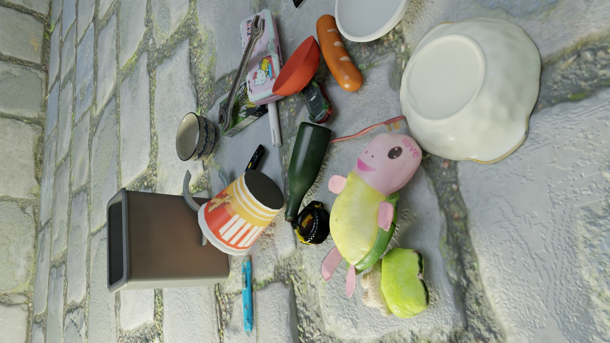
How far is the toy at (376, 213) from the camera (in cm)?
61.5
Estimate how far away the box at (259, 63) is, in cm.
87.6
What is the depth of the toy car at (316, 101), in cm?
75.5
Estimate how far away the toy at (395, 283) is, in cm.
59.3
